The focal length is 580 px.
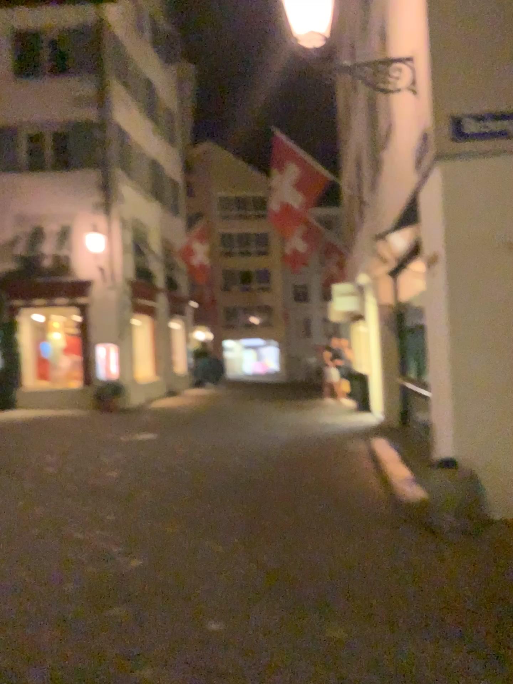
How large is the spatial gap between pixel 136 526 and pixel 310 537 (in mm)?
1448

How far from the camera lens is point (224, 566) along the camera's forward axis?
3.92 meters

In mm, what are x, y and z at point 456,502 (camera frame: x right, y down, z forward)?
(1583, 1317, 4547)

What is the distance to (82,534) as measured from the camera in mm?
4617

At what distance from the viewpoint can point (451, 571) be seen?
3703mm

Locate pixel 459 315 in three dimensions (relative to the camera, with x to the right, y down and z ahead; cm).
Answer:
(168, -16, 475)

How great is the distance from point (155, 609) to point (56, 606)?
0.60 metres

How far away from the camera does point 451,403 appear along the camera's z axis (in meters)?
4.78

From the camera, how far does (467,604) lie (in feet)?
10.8

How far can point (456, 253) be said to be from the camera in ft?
15.9

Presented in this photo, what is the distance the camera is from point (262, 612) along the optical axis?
327 cm

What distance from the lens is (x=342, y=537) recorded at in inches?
172

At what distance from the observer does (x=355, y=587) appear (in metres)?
3.53

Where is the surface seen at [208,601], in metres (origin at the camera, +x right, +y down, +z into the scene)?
(-0.28, 1.58, 3.42)
